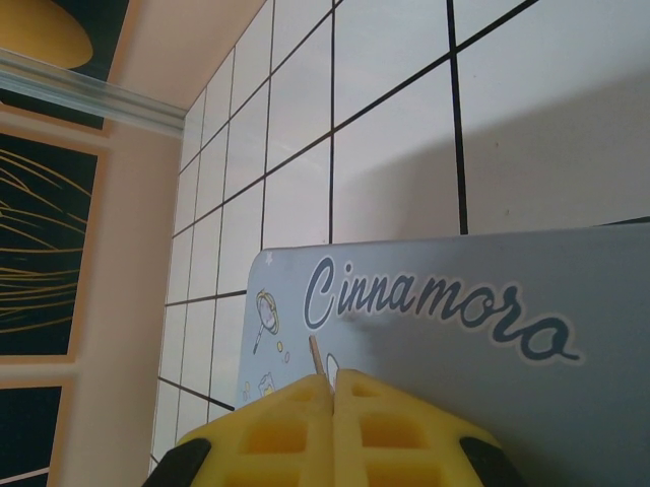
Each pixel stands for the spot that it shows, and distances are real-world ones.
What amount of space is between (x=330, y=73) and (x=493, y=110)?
148 millimetres

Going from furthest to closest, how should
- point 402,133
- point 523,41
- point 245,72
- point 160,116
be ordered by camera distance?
1. point 160,116
2. point 245,72
3. point 402,133
4. point 523,41

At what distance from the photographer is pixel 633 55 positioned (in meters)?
0.129

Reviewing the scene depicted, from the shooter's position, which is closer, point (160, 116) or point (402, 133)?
point (402, 133)

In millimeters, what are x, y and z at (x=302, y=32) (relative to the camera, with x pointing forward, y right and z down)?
(331, -19, -179)

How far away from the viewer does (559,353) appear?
2.49 inches

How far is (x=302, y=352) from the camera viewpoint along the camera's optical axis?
124 mm

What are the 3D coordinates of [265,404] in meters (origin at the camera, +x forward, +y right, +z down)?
(0.075, -0.011, 0.029)

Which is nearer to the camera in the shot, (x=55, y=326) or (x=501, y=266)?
(x=501, y=266)

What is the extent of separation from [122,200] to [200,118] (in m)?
0.198

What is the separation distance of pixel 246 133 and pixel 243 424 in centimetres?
37.1

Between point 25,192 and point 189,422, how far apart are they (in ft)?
1.359

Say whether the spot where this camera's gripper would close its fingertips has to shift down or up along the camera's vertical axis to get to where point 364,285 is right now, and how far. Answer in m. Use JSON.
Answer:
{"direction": "up", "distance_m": 0.024}

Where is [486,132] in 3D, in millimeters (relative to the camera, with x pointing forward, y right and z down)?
(171, 70, -50)

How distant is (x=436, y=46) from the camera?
0.203 m

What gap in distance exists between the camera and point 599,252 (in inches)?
2.44

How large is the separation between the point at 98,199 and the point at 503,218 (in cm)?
62.8

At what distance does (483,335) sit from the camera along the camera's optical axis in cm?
7.4

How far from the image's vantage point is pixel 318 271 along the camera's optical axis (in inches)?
4.93

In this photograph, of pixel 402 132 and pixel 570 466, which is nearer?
pixel 570 466

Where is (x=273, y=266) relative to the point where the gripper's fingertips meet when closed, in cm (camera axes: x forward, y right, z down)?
(5.7, -2.1, -2.7)

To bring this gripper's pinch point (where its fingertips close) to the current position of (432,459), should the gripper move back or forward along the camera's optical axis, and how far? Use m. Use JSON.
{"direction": "back", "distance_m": 0.035}

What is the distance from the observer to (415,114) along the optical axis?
208mm

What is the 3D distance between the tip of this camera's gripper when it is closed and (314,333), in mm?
29

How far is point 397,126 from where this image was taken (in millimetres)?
219

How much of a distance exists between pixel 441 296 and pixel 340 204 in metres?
0.174

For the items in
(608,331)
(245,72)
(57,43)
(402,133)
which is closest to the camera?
(608,331)
